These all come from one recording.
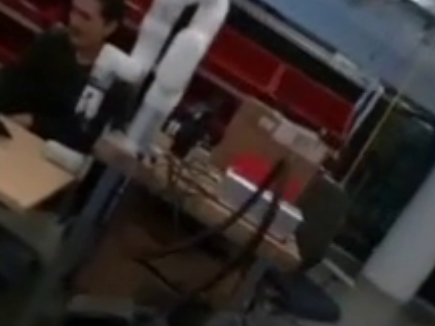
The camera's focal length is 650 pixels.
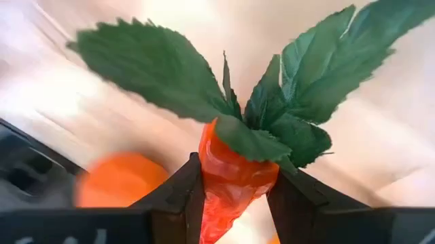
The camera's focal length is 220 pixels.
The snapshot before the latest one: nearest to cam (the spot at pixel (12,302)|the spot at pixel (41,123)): The spot at pixel (41,123).
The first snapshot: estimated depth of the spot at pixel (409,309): 18 ft.
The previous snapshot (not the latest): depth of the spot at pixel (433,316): 18 ft.
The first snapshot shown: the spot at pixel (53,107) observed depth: 7 ft.
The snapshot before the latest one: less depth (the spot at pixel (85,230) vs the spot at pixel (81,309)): The spot at pixel (81,309).
